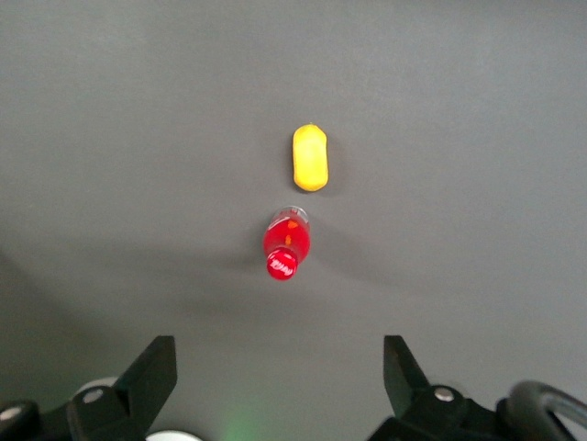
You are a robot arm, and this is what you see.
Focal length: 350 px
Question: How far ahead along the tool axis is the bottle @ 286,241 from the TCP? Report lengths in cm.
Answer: Approx. 19.5 cm

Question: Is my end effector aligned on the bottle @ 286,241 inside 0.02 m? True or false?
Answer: True

